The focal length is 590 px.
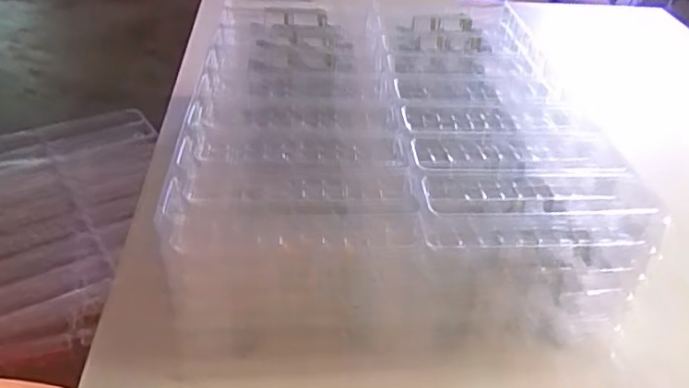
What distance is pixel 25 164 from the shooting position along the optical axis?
1.044 metres

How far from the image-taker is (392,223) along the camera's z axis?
0.414 m

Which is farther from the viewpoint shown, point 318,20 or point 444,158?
point 318,20

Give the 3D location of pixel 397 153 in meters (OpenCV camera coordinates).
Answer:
(0.044, -0.033, 0.485)

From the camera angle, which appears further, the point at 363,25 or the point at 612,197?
the point at 363,25

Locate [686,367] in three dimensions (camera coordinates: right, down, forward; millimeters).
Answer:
(280, 142, 466)

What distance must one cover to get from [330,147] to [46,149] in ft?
2.437

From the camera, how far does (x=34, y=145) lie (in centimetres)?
105.6

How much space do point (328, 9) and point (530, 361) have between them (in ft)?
1.496

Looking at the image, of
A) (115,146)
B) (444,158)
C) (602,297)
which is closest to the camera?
(602,297)

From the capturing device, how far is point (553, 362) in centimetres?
45.8

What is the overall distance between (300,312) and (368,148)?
150 millimetres

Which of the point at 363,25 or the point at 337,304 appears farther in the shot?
the point at 363,25

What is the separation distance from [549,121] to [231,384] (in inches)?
14.03

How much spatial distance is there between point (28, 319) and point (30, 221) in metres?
0.186

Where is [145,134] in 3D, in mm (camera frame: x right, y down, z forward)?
(-356, -108, 1106)

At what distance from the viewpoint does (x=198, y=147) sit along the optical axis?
47.3 cm

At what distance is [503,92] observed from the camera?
608 mm

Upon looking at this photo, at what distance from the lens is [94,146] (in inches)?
41.86

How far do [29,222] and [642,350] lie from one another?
84.0 cm

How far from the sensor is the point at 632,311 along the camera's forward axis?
506 millimetres

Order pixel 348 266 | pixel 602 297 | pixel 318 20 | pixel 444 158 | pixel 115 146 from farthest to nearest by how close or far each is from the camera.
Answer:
pixel 115 146 → pixel 318 20 → pixel 444 158 → pixel 602 297 → pixel 348 266

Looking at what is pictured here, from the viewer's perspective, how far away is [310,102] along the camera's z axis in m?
0.549
